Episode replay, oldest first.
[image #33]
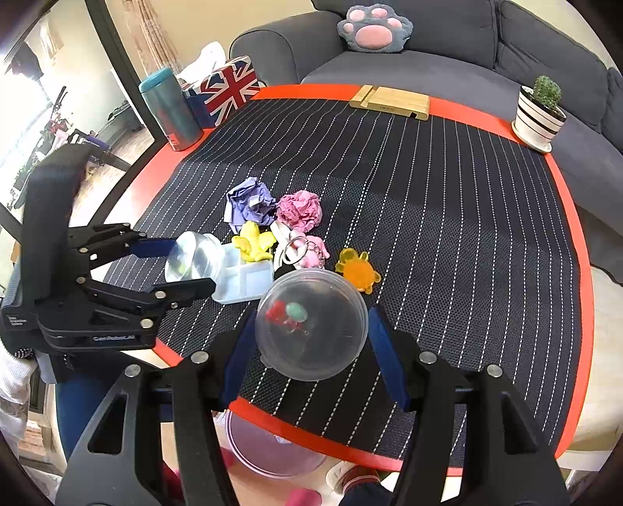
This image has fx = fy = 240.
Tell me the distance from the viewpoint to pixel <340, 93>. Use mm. 375mm.
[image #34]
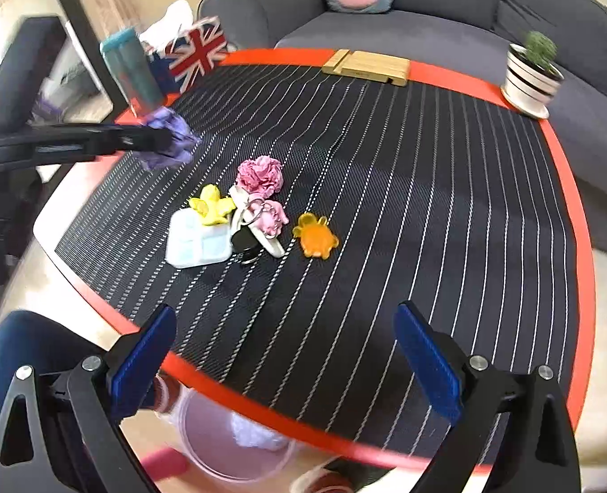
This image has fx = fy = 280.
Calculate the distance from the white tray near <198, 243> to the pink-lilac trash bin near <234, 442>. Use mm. 526mm.
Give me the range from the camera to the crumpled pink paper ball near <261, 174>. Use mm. 227mm.
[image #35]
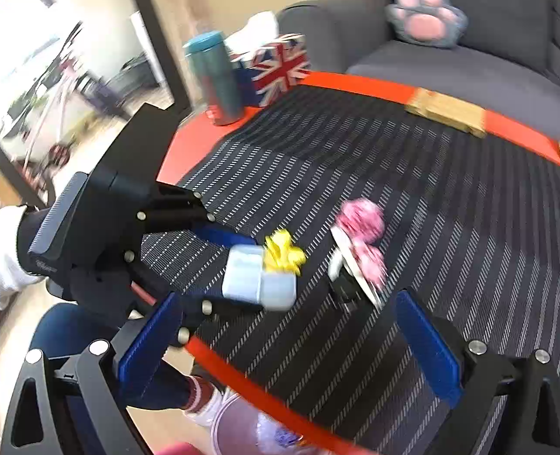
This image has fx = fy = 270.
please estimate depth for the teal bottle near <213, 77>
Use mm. 365mm.
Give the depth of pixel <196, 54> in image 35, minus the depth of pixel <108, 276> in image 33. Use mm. 78mm.
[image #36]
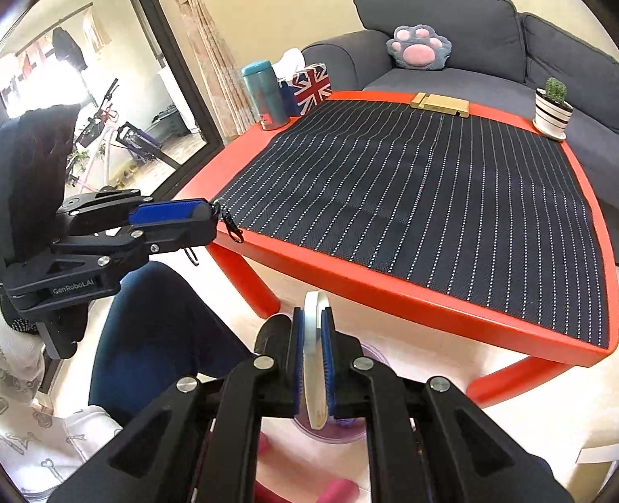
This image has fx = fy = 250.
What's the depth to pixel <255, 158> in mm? 432mm.
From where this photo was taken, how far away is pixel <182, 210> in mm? 155mm.
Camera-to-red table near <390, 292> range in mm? 213mm.
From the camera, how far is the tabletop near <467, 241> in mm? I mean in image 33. 192mm.
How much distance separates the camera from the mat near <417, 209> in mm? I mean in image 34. 225mm.
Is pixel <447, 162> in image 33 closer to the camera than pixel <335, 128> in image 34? Yes.
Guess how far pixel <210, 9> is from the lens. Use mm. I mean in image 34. 484mm.
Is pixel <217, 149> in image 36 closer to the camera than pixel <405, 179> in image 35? No.
